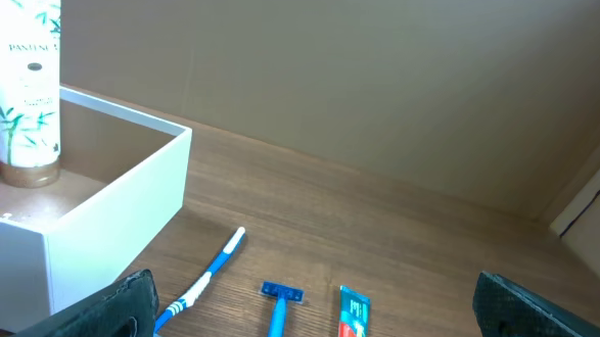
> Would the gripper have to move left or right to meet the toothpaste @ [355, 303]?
right
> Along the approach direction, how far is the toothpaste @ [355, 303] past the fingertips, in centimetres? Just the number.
16.9
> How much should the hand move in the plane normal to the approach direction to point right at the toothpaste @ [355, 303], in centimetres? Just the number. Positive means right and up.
[3.0, -18.8]
